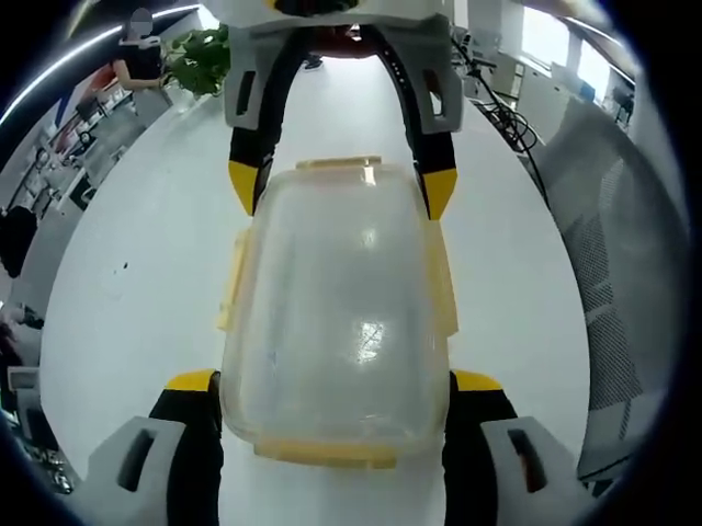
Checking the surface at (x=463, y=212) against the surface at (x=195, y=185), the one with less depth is the surface at (x=463, y=212).
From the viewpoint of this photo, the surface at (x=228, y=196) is 26.5 cm away.
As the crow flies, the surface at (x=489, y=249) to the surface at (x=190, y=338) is 30.0 cm.
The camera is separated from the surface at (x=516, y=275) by 17.3 cm.
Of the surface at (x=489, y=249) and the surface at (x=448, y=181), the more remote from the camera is the surface at (x=489, y=249).
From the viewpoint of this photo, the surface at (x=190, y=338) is 18.3 cm away.
